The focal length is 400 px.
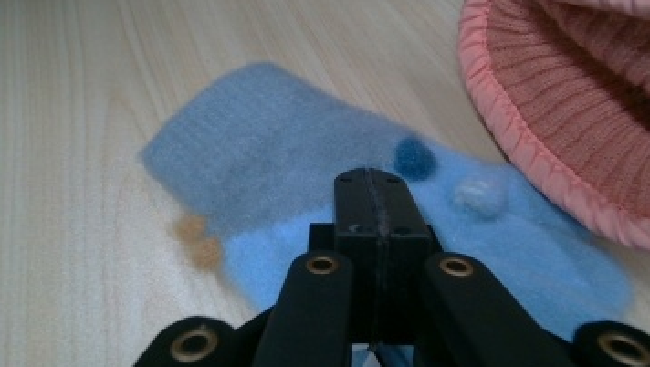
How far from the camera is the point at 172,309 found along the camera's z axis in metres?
0.111

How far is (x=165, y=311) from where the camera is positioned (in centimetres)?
11.1

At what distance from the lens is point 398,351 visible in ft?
0.270

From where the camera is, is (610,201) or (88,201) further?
(88,201)

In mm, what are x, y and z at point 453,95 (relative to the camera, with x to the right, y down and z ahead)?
(45, -31, 137)

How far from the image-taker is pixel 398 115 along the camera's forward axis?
0.135m

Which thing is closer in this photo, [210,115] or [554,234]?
[554,234]

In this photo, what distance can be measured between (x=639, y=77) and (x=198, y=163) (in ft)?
0.403

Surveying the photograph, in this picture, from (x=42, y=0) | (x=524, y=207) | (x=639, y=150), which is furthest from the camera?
(x=42, y=0)

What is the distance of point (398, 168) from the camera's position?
0.382ft

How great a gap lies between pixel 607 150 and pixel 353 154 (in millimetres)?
69

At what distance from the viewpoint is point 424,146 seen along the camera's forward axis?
0.128 metres

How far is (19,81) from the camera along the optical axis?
0.165 meters

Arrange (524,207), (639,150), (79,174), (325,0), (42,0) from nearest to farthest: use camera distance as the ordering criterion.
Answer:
(639,150), (524,207), (79,174), (325,0), (42,0)

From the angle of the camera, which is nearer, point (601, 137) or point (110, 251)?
point (601, 137)

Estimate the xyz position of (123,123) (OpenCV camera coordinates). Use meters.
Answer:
(-0.075, -0.022, 0.146)

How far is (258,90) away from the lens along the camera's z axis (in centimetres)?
14.7

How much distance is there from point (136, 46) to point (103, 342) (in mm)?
119

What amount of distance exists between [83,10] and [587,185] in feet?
0.713

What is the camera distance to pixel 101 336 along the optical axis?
0.109 meters

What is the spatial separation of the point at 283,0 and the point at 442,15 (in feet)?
0.224

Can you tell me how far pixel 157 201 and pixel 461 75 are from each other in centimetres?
11.3

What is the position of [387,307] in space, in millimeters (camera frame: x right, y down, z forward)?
(12, 23, 75)
